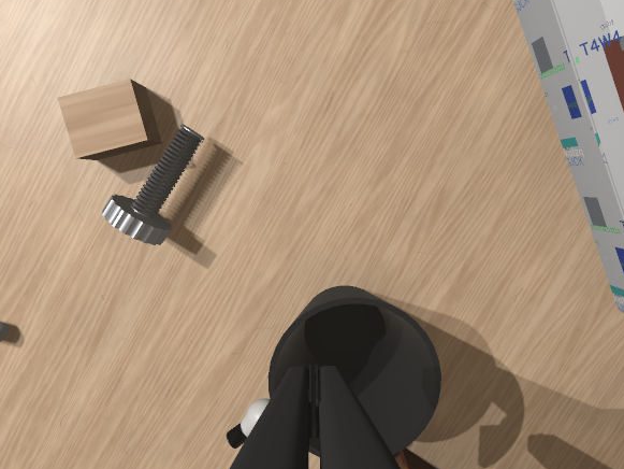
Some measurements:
1. Please determine how far apart the cup at (366,359) and the bulb at (247,424) are. In cm, please. Leave out the unit.
8.5
2. distance camera the block at (110,119)
In cm, please. Leave out the unit.
25.5
3. what's the real distance the block at (110,119) to the point at (158,452)
In cm, please. Leave out the unit.
21.7
4. What's the camera depth reading for the bolt at (154,193) in cm? Leave out the unit.
25.8
5. does the camera sit more than 50 centimeters from the cup at (366,359)
no
6. How far is the bulb at (247,424) from where the picture was taken in cm? Leave out the unit.
28.3
7. Camera distance of the point at (440,204) in cm? Leave out the unit.
28.4
